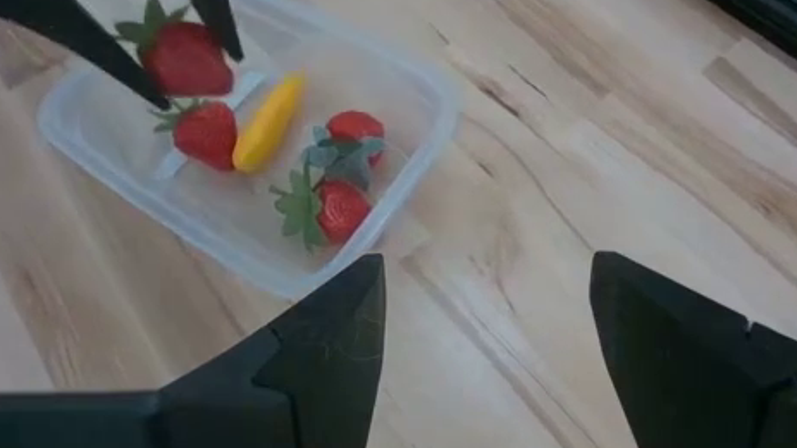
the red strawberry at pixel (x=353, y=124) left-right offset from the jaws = left by 2.0 inches
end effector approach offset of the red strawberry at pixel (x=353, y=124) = 6.7 inches
